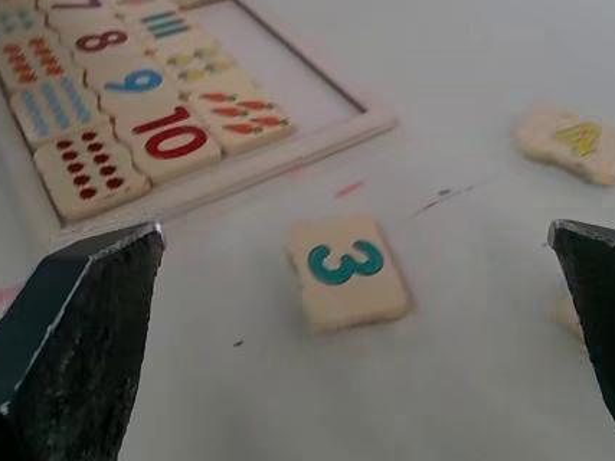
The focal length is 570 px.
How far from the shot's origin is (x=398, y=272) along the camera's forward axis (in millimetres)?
163

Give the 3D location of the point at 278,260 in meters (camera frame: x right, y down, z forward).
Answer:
(-0.008, 0.009, 0.164)

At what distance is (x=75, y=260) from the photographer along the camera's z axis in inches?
2.88

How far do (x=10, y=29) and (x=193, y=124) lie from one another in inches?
4.38

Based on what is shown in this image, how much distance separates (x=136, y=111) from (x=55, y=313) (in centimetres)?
15.1

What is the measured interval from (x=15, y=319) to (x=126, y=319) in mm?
21

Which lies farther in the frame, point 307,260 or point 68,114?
point 68,114

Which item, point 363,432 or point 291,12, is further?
point 291,12

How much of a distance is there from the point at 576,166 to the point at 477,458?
11.3 centimetres

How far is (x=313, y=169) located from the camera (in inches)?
7.52

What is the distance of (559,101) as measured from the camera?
0.726 ft

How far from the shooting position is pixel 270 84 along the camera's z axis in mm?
220

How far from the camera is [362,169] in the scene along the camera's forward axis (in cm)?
19.2

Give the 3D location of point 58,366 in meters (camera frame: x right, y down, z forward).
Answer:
(-0.028, 0.015, 0.063)

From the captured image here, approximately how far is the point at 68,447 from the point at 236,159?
0.449 ft

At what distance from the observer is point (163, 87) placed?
0.213 m

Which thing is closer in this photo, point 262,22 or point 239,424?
point 239,424

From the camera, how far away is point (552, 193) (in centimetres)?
18.6

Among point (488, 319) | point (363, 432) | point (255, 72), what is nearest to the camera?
point (363, 432)

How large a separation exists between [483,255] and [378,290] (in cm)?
3.7

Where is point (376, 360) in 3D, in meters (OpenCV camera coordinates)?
(0.017, 0.033, 0.144)

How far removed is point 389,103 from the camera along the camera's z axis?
0.712ft

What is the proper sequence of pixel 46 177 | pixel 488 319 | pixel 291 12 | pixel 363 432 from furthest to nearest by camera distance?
pixel 291 12, pixel 46 177, pixel 488 319, pixel 363 432
